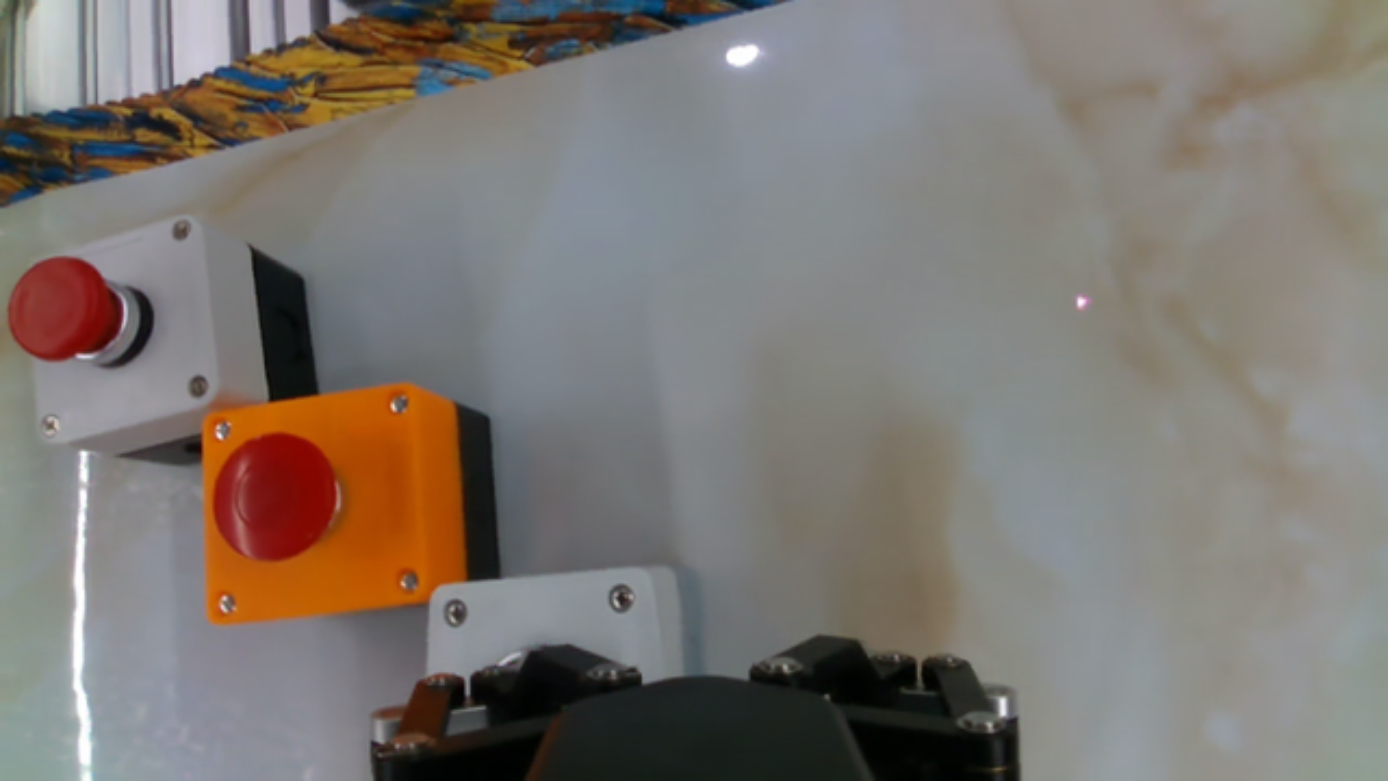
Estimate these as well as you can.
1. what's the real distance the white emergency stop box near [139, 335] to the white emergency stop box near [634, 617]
The straight-line distance between the white emergency stop box near [139, 335] and the white emergency stop box near [634, 617] is 20.1 cm.
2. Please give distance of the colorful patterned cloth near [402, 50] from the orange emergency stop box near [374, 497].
Measured in 3D, the distance from the colorful patterned cloth near [402, 50] to the orange emergency stop box near [374, 497] is 21.3 cm.
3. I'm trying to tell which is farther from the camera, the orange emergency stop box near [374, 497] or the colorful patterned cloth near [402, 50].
Of the orange emergency stop box near [374, 497] and the colorful patterned cloth near [402, 50], the one sitting further away is the colorful patterned cloth.
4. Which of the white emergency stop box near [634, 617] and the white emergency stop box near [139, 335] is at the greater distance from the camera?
Between the white emergency stop box near [634, 617] and the white emergency stop box near [139, 335], the greater distance from the camera belongs to the white emergency stop box near [139, 335].
